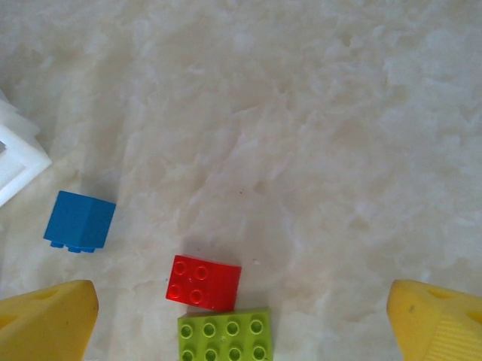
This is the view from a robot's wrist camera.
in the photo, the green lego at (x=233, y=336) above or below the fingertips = Below.
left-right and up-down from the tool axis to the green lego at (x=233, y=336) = Left: 5 mm / down: 105 mm.
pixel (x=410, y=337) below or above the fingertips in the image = Below.
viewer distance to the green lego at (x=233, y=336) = 196 mm.
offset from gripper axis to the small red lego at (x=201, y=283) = Left: 28 mm / down: 81 mm.
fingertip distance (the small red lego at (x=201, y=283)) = 122 mm.
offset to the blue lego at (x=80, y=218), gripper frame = Left: 120 mm / down: 47 mm / forward: 119 mm.
